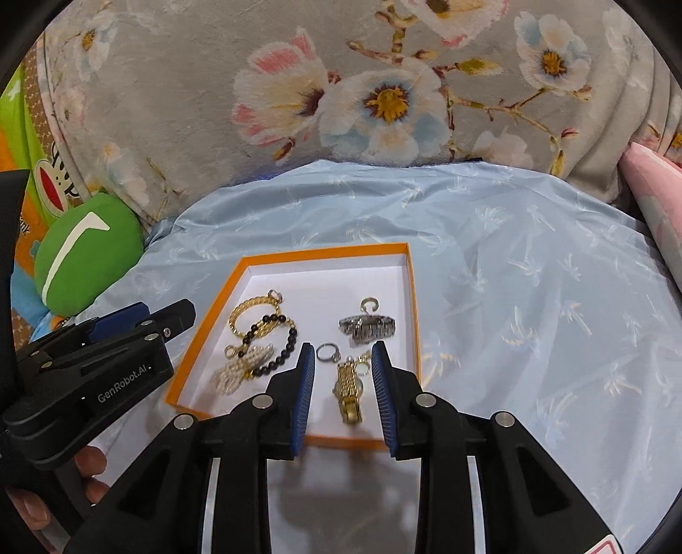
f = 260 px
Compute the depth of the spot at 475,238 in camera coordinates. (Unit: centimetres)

Roughly 29.0 centimetres from the viewpoint.

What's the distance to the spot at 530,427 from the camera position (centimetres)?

That's 13.7 centimetres.

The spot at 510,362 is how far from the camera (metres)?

About 0.178 metres.

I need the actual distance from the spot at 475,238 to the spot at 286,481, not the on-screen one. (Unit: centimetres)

31.5 centimetres or so.

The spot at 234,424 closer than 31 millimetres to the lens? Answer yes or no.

No

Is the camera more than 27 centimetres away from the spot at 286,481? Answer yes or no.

No

